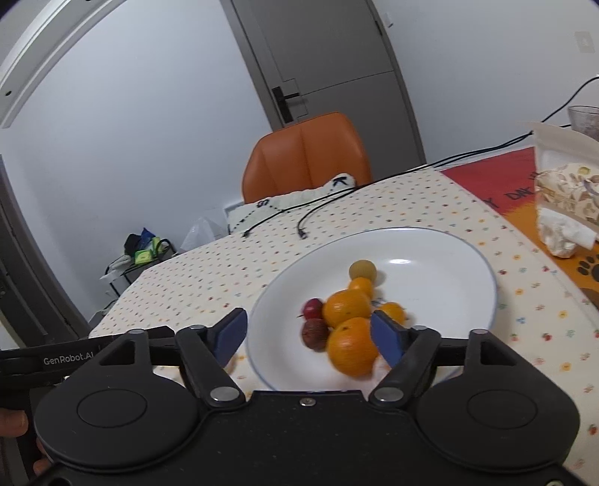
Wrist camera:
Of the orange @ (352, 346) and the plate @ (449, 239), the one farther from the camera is the plate.
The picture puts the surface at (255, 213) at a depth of 89 cm.
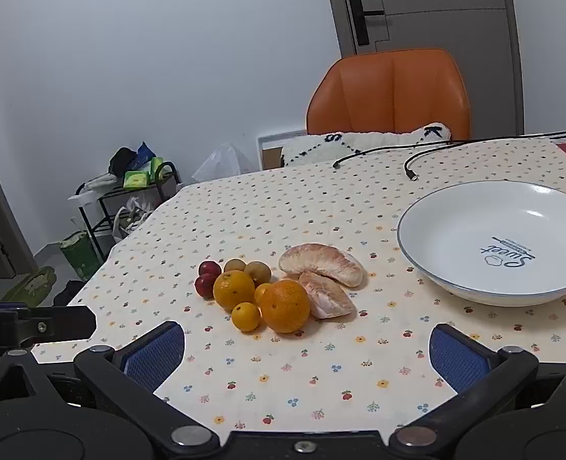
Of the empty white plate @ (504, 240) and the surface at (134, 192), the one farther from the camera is the surface at (134, 192).
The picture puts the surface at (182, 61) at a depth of 178 cm.
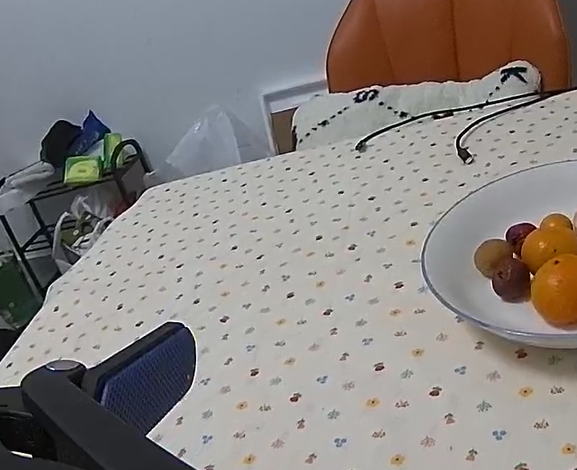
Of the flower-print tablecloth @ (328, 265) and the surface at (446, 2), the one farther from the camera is the surface at (446, 2).
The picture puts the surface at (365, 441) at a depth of 32 cm.
